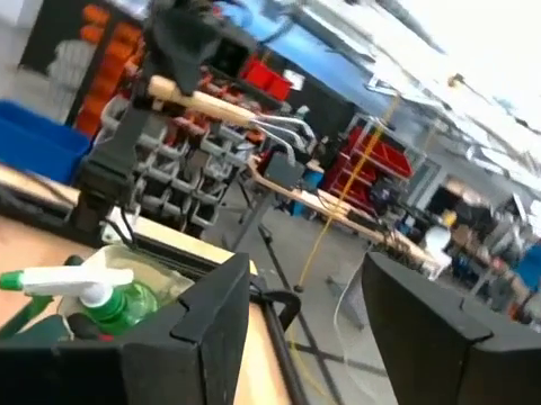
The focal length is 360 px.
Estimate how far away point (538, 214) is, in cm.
547.4
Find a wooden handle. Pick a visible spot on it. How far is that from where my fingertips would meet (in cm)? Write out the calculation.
Where the fingertips would meet: at (303, 266), depth ≈ 10.9 cm
Wooden handle: at (201, 101), depth ≈ 33.6 cm
Forward = object depth - fingertip depth = 33.6 - 10.9 = 22.7 cm
Right of the fingertips ≈ -7.3 cm
Down from the fingertips ≈ -11.4 cm
Straight-line distance = √(forward² + right² + down²) = √(22.7² + (-7.3)² + (-11.4)²) = 26.4 cm
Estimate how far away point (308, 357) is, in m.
2.270
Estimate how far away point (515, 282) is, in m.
5.591
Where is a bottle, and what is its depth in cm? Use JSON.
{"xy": [117, 299], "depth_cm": 32.6}
